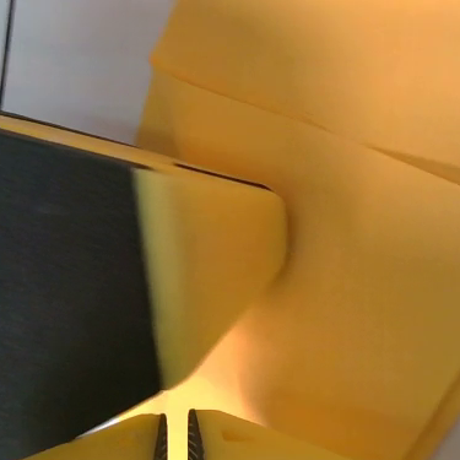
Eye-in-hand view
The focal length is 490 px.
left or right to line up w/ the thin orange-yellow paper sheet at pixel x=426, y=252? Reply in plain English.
In this image, the thin orange-yellow paper sheet at pixel x=426, y=252 sits on the gripper's right.

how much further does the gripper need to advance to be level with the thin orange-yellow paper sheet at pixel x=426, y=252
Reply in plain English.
In the pointing direction, the distance still to close between the jaws and the thin orange-yellow paper sheet at pixel x=426, y=252 is 0.9 centimeters.

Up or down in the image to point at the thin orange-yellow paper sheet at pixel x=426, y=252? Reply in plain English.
In this camera frame, the fingers aim at the thin orange-yellow paper sheet at pixel x=426, y=252 once they move up.

